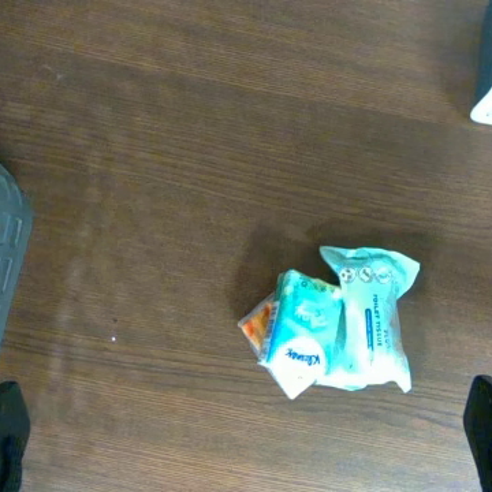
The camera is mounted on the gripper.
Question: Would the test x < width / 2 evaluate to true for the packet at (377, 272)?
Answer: No.

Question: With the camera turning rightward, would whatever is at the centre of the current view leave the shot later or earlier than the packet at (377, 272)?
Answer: Earlier.

